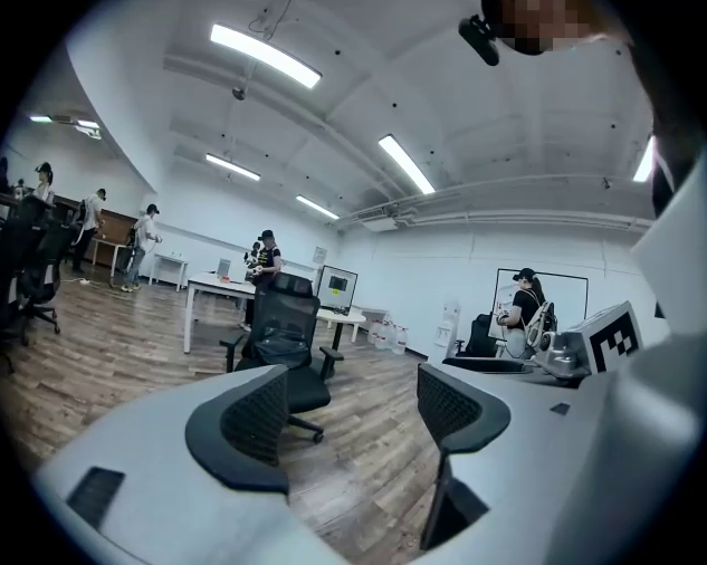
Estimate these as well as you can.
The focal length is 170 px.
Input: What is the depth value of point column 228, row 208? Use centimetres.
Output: Around 385.4 centimetres.
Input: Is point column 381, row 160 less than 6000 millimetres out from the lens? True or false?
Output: True.
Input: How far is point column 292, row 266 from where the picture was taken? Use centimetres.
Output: Around 528.6 centimetres.
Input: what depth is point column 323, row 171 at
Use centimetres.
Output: Around 350.8 centimetres.
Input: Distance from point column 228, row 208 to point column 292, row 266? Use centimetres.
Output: Around 258.4 centimetres.
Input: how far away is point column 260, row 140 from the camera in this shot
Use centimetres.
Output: Around 261.3 centimetres.
